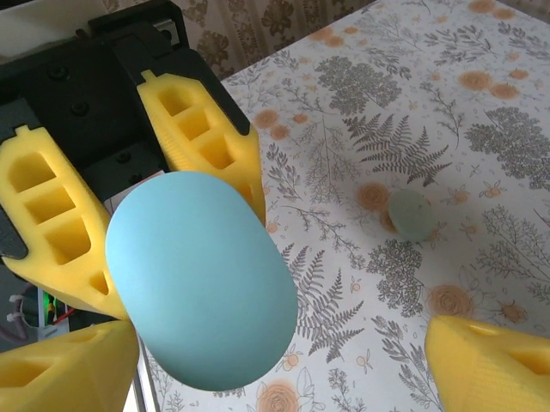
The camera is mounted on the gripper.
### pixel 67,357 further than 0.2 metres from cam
nope

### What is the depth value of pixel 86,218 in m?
0.095 metres

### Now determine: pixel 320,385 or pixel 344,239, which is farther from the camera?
pixel 344,239

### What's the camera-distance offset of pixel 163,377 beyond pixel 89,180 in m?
0.214 metres

